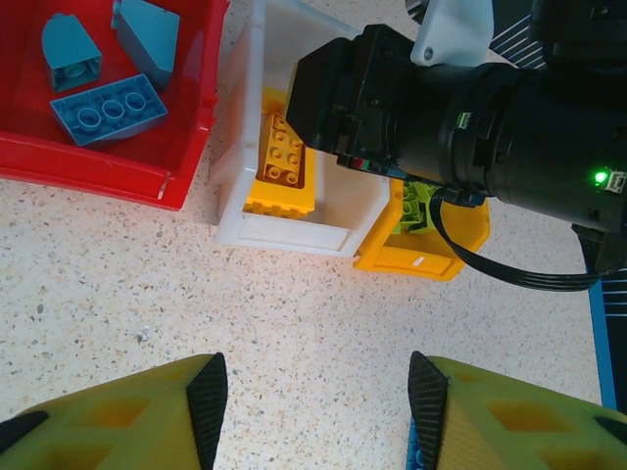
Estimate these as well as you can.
### In which lateral direction, left or right, does the blue brick at [147, 28] sit relative to the gripper?
The answer is left.

### The long blue lego at [114, 112], left of the hand or right of it?
The answer is left.

### how much do we shift the wrist sideways to center the fingers on the yellow lego at [284, 186]
Measure in meters. Round it.
0.03 meters to the left or so.

### Give the along-axis distance from the fingertip plane to the blue brick at [147, 28]. Measure in meters. Round it.
Approx. 0.23 meters.

### How far does the TCP still need to travel forward to reach the level of the long blue lego at [114, 112] in meters? Round it.
0.20 meters from the fingertips.

### How far away does the yellow lego at [284, 186] sit from the point where this was shot in meters? Round it.
0.30 meters from the camera.

